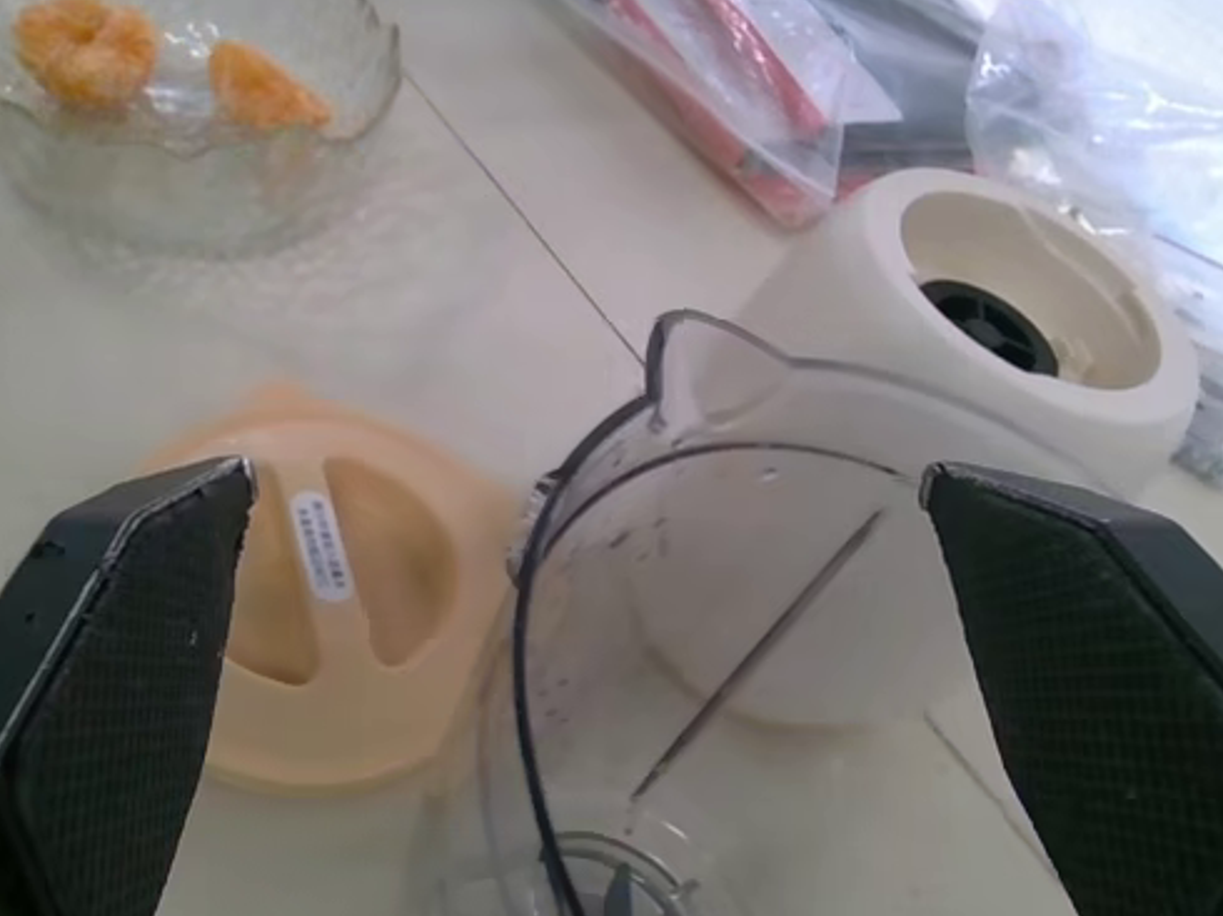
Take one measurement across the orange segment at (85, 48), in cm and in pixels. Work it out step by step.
True size ~ 5.1 cm
Edges: (16, 48), (155, 48)
Apparent size = 155 - 16 = 139 px
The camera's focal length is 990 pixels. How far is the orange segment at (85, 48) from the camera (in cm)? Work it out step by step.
Depth = focal length * true size / apparent size = 990 * 5.1 / 139 = 36.3 cm
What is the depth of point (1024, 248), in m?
0.292
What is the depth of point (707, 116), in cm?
51.9
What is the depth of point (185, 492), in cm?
8.5
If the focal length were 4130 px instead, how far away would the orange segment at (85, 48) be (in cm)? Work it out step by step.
Depth = focal length * true size / apparent size = 4130 * 5.1 / 139 = 151.5 cm
